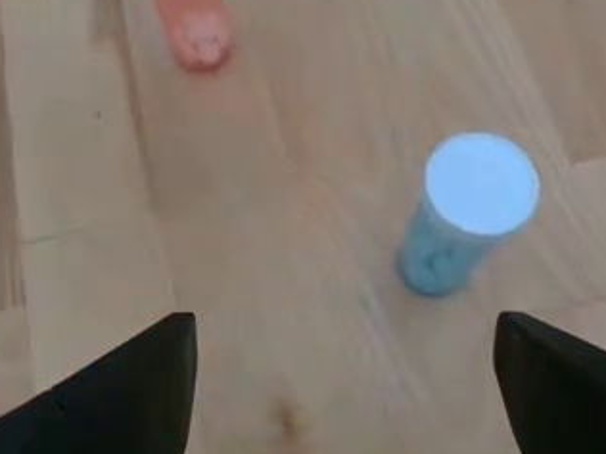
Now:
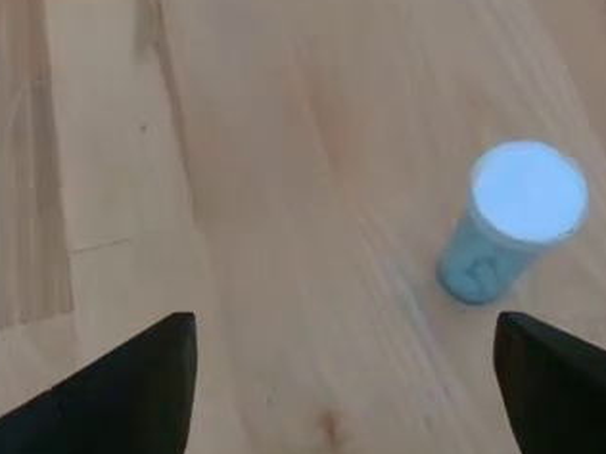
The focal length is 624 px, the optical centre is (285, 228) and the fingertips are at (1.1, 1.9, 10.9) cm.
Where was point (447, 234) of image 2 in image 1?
[407, 225]
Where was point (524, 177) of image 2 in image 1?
[477, 169]
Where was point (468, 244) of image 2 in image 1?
[425, 235]
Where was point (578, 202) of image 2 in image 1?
[531, 194]
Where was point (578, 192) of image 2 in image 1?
[531, 184]
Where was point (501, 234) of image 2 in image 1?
[452, 226]
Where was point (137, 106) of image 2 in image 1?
[92, 93]
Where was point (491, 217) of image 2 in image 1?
[442, 209]
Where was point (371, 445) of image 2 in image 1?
[328, 437]
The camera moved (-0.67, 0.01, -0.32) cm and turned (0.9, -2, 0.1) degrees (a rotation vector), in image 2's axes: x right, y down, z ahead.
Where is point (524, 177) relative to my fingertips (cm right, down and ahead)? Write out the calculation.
Match in image 1: (477, 169)
Lens distortion: small
Without the rotation = (477, 169) rotated by (-0.9, 2, -0.1) degrees = (501, 178)
Shift in x = 501 − 524 = -23 px
Pixels from centre = 501 − 285 = 216 px
Depth = (focal length × move right − pixels from centre × move ahead) ÷ shift = (624 × (-0.67) − 216 × (-0.32)) ÷ (-23) = (-418.08 − (-69.12)) ÷ (-23) = -348.96 ÷ (-23) = 15.2 cm
Right of the camera = (x − centre x) × depth ÷ focal length = (524 − 285) × 15.2 ÷ 624 = 5.8 cm
Down from the camera = (y − centre y) × depth ÷ focal length = (177 − 228) × 15.2 ÷ 624 = -1.2 cm
From the fingertips = (right, down, depth) − fingertips = (5.8, -1.2, 15.2) − (1.1, 1.9, 10.9) = (4.7, -3.1, 4.3) cm
Between the fingers? no
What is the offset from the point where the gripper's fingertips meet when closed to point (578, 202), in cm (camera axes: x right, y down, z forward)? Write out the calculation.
Match in image 1: (531, 194)
Lens distortion: small
Without the rotation = (531, 194) rotated by (-0.9, 2, -0.1) degrees = (556, 203)
Shift in x = 556 − 578 = -22 px
Pixels from centre = 556 − 285 = 271 px
Depth = (focal length × move right − pixels from centre × move ahead) ÷ shift = (624 × (-0.67) − 271 × (-0.32)) ÷ (-22) = (-418.08 − (-86.72)) ÷ (-22) = -331.36 ÷ (-22) = 15.1 cm
Right of the camera = (x − centre x) × depth ÷ focal length = (578 − 285) × 15.1 ÷ 624 = 7.1 cm
Down from the camera = (y − centre y) × depth ÷ focal length = (202 − 228) × 15.1 ÷ 624 = -0.6 cm
From the fingertips = (right, down, depth) − fingertips = (7.1, -0.6, 15.1) − (1.1, 1.9, 10.9) = (6.0, -2.5, 4.2) cm
Between the fingers? no
